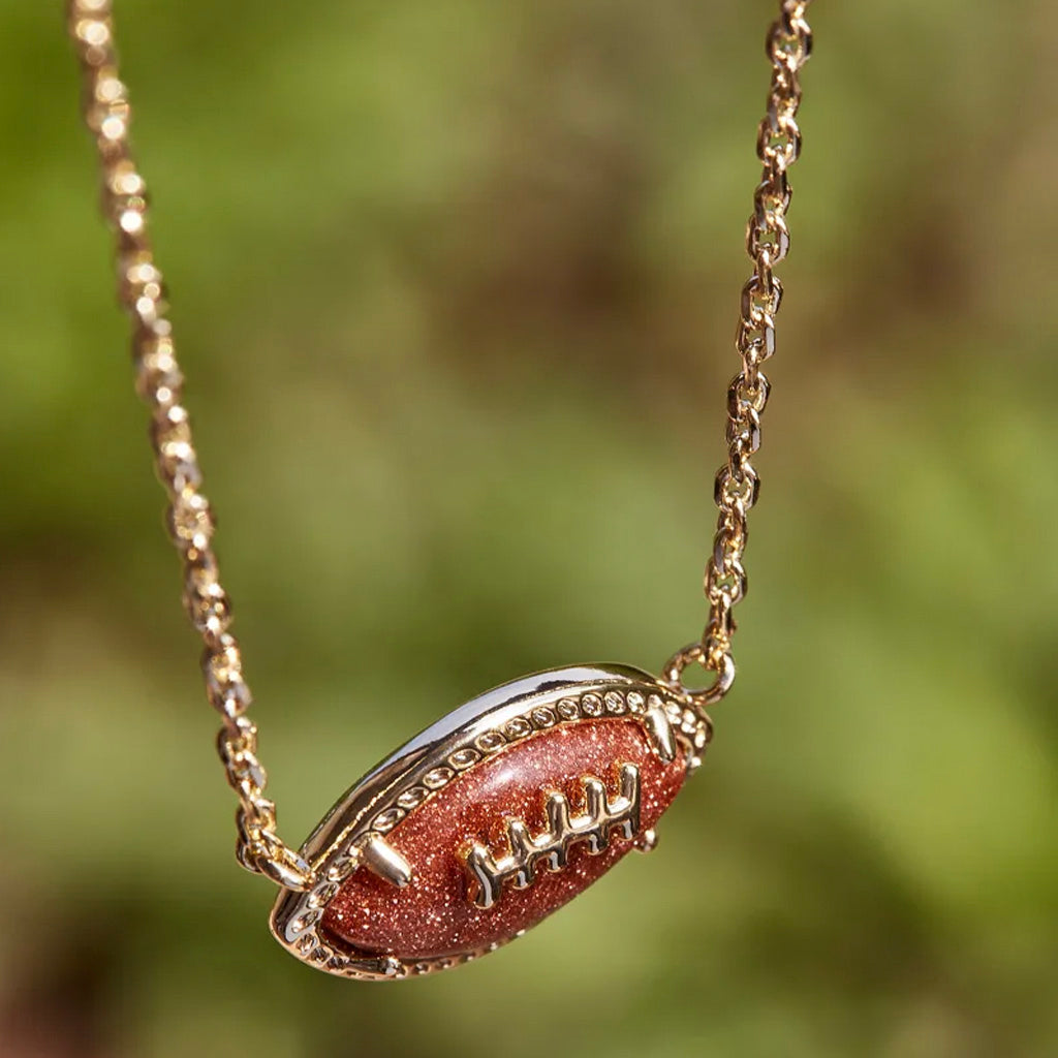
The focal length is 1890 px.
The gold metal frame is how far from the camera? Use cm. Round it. 6 centimeters
